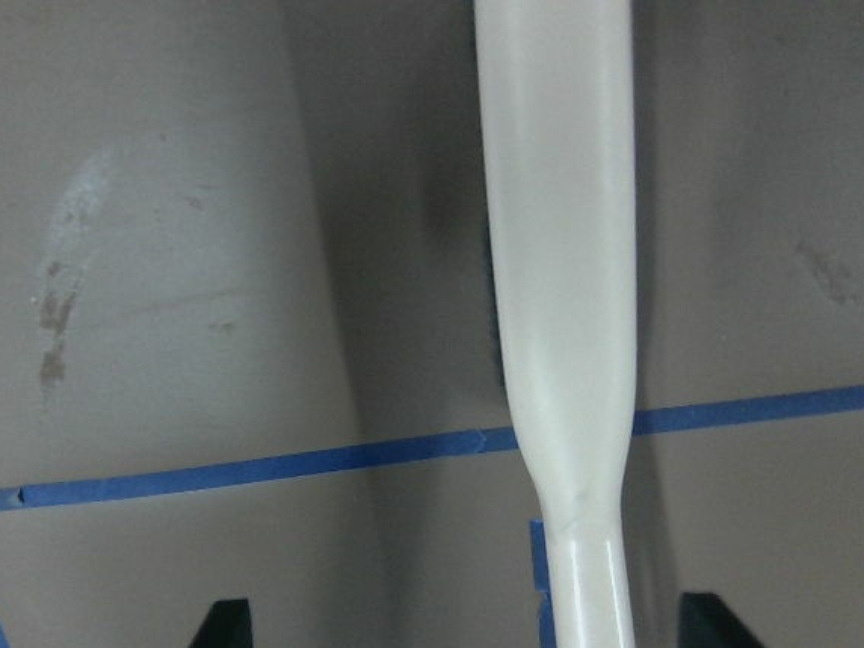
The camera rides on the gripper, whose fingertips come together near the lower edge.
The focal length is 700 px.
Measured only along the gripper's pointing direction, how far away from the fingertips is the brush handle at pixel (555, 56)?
2.7 centimetres along the approach axis.
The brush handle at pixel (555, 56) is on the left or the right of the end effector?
I'd say right.
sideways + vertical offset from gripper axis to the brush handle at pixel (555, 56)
It's 2.4 centimetres to the right and 13.1 centimetres up.
